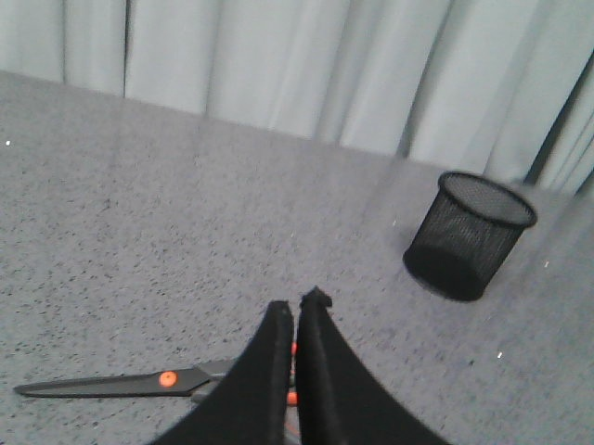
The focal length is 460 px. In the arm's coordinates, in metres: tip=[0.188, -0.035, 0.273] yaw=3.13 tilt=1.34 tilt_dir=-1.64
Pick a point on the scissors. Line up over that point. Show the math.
Scissors: pixel (140, 380)
Going straight down, the gripper lands: below the picture
Error right in the picture ≈ -0.048 m
Error up in the picture ≈ 0.090 m
Picture right, in the arm's axes = (cos(yaw), sin(yaw)) = (cos(3.13), sin(3.13)) = (-1.000, 0.012)
Picture up, in the arm's axes = (-sin(yaw), cos(yaw)) = (-0.012, -1.000)
Move = error right × picture right + error up × picture up = -0.048 × (-1.000, 0.012) + 0.090 × (-0.012, -1.000) = (0.047, -0.091) m
Target = tip + move = (0.188, -0.035) + (0.047, -0.091) = (0.235, -0.126) m
Distance to move = √(0.047² + (-0.091)²) = 0.102 m
Lined up before moving (within 0.02 m)? 0.102 ≥ 0.02, so no
